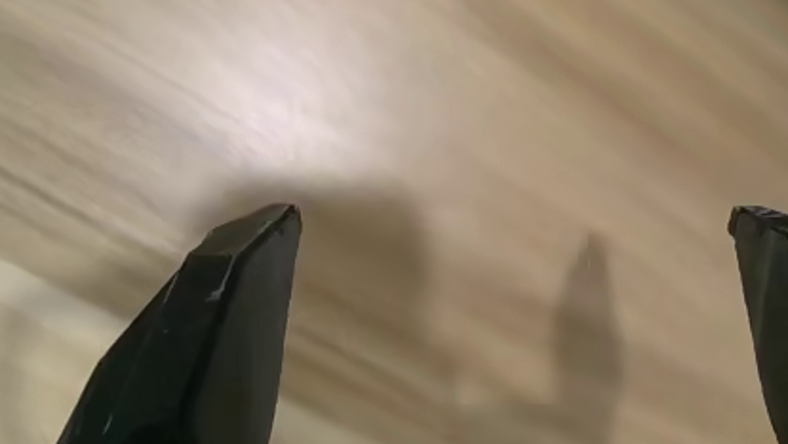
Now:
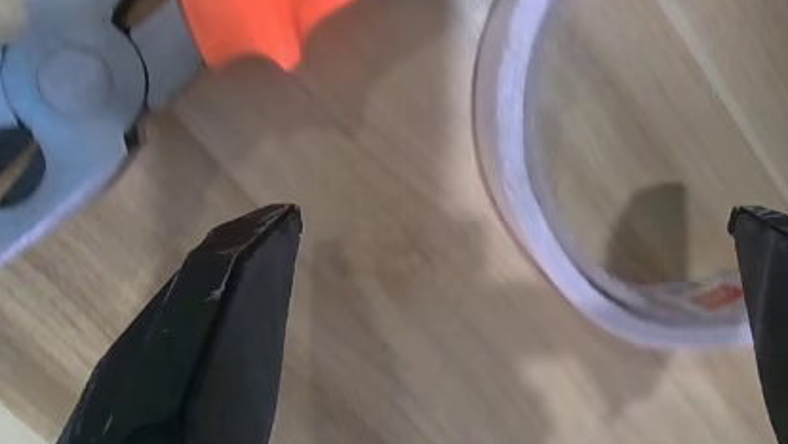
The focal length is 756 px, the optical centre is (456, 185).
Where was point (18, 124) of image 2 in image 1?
out of view
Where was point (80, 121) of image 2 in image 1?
out of view
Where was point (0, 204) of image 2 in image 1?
out of view
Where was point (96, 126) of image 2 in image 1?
out of view
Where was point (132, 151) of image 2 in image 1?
out of view
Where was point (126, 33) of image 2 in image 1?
out of view
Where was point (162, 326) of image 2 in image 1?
on the gripper
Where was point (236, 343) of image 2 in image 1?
on the gripper
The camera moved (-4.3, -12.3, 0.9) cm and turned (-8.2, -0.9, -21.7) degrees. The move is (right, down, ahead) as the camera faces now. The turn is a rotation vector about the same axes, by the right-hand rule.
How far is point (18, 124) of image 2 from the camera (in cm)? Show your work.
Same point in image 1: out of view, so can't triangulate
Depth by eye ≈ 10.6 cm
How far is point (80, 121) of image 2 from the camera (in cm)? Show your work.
Same point in image 1: out of view, so can't triangulate
Depth by eye ≈ 10.7 cm
